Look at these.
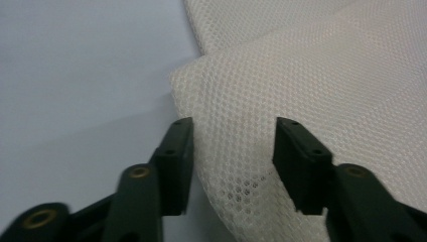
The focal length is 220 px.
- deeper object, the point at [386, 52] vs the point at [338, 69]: the point at [386, 52]
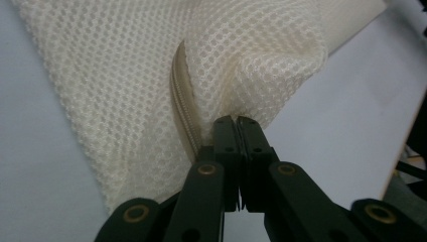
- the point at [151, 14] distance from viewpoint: 14.1cm
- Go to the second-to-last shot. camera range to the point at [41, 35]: 14.6cm
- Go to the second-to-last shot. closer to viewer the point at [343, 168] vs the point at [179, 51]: the point at [343, 168]
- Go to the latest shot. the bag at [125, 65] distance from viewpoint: 11.7cm
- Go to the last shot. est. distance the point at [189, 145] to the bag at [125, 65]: 5.7cm
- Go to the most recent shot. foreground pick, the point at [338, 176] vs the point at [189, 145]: the point at [189, 145]
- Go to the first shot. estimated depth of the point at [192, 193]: 11.8cm
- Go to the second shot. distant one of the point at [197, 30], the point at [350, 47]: the point at [350, 47]
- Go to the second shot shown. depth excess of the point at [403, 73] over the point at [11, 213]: 21.2cm
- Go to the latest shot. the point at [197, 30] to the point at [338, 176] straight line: 17.1cm
